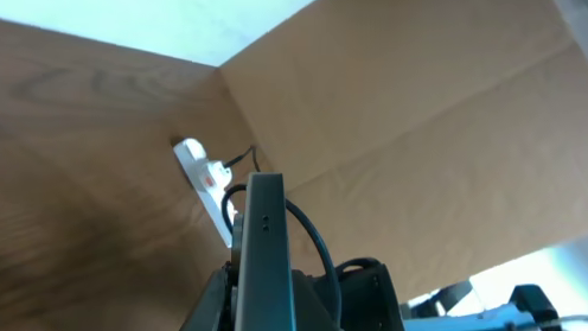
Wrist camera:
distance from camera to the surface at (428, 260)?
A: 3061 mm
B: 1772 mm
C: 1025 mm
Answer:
C: 1025 mm
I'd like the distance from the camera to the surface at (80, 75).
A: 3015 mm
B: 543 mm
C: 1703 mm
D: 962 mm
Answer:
B: 543 mm
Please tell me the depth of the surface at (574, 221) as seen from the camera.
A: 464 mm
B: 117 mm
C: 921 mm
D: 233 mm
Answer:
C: 921 mm
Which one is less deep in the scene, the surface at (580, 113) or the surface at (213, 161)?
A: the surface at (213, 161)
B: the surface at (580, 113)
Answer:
A: the surface at (213, 161)
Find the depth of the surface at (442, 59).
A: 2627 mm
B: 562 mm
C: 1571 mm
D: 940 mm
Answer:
D: 940 mm
